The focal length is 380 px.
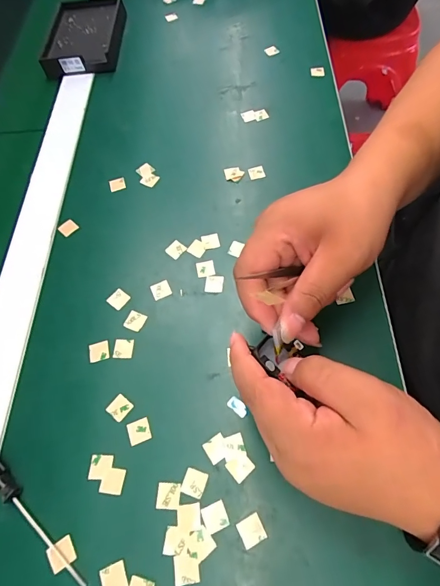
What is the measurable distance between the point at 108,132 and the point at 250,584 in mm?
428

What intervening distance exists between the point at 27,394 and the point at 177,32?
48.6 cm

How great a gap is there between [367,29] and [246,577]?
1117mm

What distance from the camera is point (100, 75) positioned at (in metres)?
0.476

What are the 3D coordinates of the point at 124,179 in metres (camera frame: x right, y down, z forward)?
(-0.099, -0.119, 0.394)

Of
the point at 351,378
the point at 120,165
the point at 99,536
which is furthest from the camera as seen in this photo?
the point at 120,165

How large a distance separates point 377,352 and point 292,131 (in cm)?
25.4

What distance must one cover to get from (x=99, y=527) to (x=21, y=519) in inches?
2.07

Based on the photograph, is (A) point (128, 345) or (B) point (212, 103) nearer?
(A) point (128, 345)

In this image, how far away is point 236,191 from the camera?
373mm

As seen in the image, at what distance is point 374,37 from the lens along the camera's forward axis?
923 millimetres

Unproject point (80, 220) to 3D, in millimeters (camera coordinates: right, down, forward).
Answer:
(-136, -72, 377)

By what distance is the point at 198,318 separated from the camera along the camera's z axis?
319 mm

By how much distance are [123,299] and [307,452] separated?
20.2 centimetres

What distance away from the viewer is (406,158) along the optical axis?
261 mm

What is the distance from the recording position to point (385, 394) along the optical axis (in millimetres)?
199

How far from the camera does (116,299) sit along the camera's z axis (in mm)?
333

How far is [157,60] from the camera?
474 millimetres

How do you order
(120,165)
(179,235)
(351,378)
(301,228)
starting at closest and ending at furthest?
1. (351,378)
2. (301,228)
3. (179,235)
4. (120,165)

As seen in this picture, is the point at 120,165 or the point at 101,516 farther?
the point at 120,165

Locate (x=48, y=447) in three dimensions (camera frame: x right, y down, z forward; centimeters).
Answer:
(-12.2, 11.0, 28.4)

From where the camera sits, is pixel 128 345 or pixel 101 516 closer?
pixel 101 516

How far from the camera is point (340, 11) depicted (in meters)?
0.806
